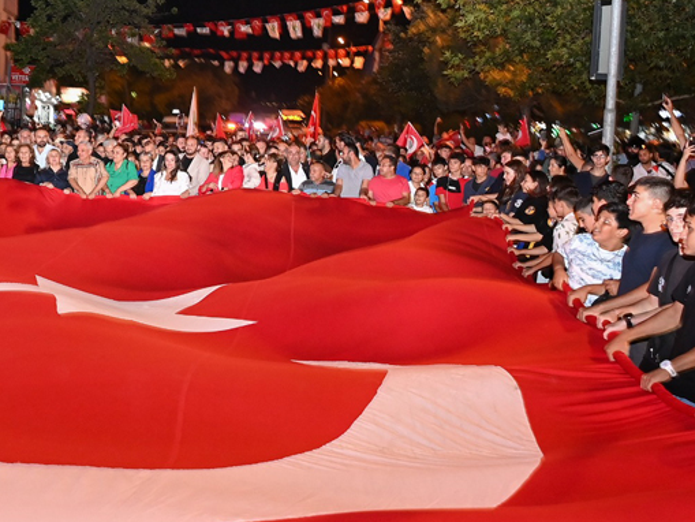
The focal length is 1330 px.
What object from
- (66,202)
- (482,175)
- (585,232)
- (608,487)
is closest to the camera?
(608,487)

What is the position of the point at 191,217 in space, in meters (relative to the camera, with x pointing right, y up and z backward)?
(-1.49, 0.42, -12.75)

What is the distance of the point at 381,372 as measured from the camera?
22.3ft

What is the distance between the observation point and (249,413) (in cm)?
609

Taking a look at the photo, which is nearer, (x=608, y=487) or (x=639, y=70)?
(x=608, y=487)

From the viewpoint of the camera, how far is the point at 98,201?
14.2 meters

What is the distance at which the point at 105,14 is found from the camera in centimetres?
6180

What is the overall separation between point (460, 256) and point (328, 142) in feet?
55.8

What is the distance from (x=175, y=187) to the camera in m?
18.3

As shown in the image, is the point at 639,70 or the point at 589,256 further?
the point at 639,70

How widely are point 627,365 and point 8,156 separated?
531 inches

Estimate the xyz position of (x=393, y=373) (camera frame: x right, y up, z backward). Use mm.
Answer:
(225, -560, -6712)

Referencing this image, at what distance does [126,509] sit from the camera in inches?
179

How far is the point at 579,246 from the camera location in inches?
386

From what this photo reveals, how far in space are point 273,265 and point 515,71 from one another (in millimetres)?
25688

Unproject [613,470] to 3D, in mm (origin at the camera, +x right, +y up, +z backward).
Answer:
(967, -774, -5081)

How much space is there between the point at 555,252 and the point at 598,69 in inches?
445

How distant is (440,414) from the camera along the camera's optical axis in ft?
19.7

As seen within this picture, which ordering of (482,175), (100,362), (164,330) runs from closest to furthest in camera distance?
(100,362) < (164,330) < (482,175)

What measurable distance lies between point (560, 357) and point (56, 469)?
299cm

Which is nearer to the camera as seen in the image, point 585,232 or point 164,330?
point 164,330

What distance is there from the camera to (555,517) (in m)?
4.26

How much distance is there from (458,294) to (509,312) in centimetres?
43
